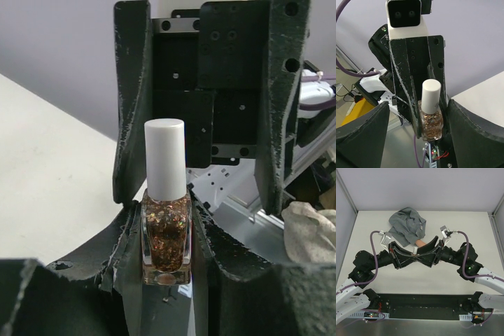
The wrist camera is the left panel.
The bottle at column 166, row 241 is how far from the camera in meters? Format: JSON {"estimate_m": 0.123}
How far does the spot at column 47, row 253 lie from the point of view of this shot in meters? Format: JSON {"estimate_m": 0.488}
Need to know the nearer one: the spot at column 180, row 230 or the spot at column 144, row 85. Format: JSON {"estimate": "spot at column 180, row 230"}
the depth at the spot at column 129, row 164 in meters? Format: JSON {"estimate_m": 0.136}
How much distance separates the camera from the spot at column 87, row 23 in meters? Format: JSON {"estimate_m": 0.723}
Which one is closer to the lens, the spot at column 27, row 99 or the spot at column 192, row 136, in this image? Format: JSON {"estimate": "spot at column 192, row 136"}
